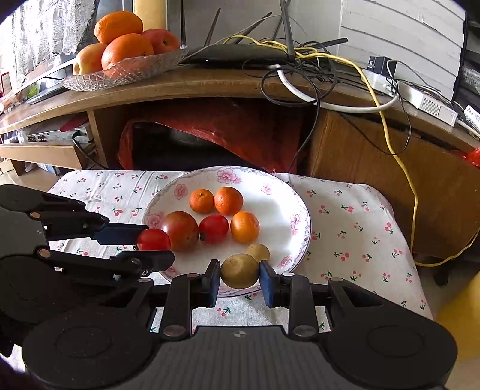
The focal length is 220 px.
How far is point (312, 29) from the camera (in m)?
0.421
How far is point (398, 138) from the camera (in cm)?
24.6
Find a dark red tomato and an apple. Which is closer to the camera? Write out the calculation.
Dark red tomato: at (214, 226), depth: about 22.9 cm
Apple: at (164, 41), depth: about 27.8 cm
Comparison: 22.9 < 27.8
Closer to the camera: dark red tomato
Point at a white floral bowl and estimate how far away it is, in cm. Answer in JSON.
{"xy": [282, 214], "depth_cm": 26.2}
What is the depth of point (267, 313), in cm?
19.1
